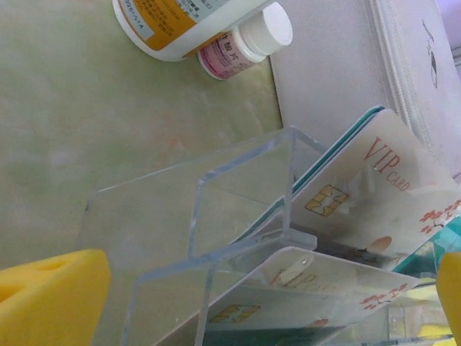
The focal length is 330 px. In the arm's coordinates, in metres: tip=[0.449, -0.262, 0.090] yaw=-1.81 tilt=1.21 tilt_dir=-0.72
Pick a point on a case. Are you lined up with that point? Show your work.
Case: pixel (368, 47)
Going straight down, the gripper lands at: (136, 263)
Gap right in the image ≈ 0.077 m
Gap up in the image ≈ 0.126 m
Image right, in the arm's axes = (cos(yaw), sin(yaw)) = (cos(-1.81), sin(-1.81)) = (-0.237, -0.972)
Image up, in the arm's axes = (-sin(yaw), cos(yaw)) = (0.972, -0.237)
Move = gap right × image right + gap up × image up = 0.077 × (-0.237, -0.972) + 0.126 × (0.972, -0.237) = (0.104, -0.105) m
Goal = tip + move = (0.449, -0.262) + (0.104, -0.105) = (0.553, -0.367) m
Distance to move = √(0.104² + (-0.105)²) = 0.148 m
Lined up (within 0.02 m)? 0.148 ≥ 0.02, so no
